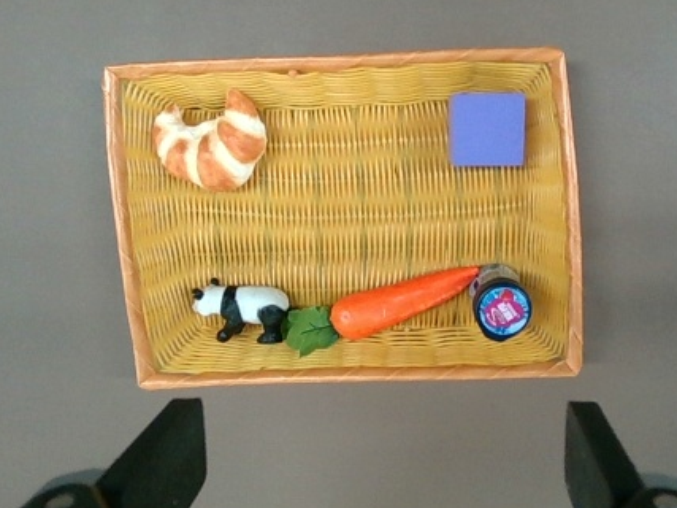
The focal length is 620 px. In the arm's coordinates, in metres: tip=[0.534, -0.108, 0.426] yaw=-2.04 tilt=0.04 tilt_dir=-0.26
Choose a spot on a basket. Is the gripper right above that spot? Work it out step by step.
Basket: pixel (357, 202)
Where the gripper would land: (417, 249)
Error right in the picture ≈ -0.057 m
Error up in the picture ≈ 0.045 m
Picture right, in the arm's axes = (cos(yaw), sin(yaw)) = (cos(-2.04), sin(-2.04)) = (-0.452, -0.892)
Picture up, in the arm's axes = (-sin(yaw), cos(yaw)) = (0.892, -0.452)
Move = error right × picture right + error up × picture up = -0.057 × (-0.452, -0.892) + 0.045 × (0.892, -0.452) = (0.066, 0.031) m
New position = tip + move = (0.534, -0.108) + (0.066, 0.031) = (0.600, -0.077) m
Length of the move = √(0.066² + 0.031²) = 0.073 m
Lined up (within 0.02 m)? 0.073 ≥ 0.02, so no
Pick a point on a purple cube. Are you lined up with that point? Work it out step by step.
Purple cube: pixel (487, 119)
Where the gripper would land: (417, 249)
Error right in the picture ≈ 0.062 m
Error up in the picture ≈ 0.115 m
Picture right, in the arm's axes = (cos(yaw), sin(yaw)) = (cos(-2.04), sin(-2.04)) = (-0.452, -0.892)
Picture up, in the arm's axes = (-sin(yaw), cos(yaw)) = (0.892, -0.452)
Move = error right × picture right + error up × picture up = 0.062 × (-0.452, -0.892) + 0.115 × (0.892, -0.452) = (0.075, -0.107) m
New position = tip + move = (0.534, -0.108) + (0.075, -0.107) = (0.609, -0.215) m
Length of the move = √(0.075² + (-0.107)²) = 0.131 m
Lined up (within 0.02 m)? 0.131 ≥ 0.02, so no
